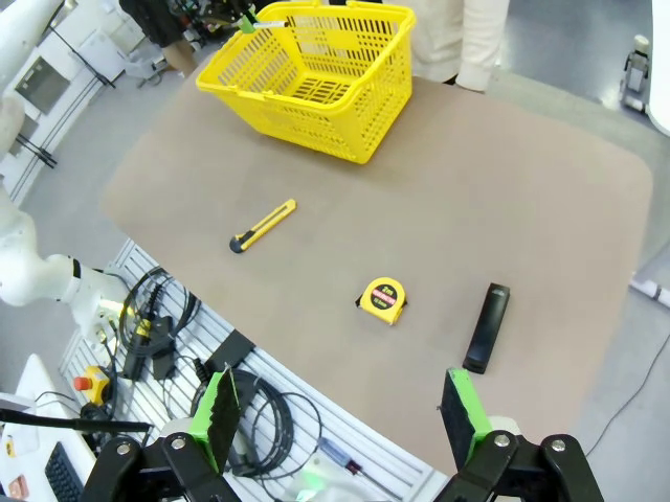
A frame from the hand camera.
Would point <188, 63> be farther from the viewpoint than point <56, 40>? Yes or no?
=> No
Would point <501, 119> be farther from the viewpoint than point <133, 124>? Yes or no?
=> No
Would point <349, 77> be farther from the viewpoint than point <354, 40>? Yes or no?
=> Yes
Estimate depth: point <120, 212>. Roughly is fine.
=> About 34 inches
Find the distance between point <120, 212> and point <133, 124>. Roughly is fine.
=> About 93 inches
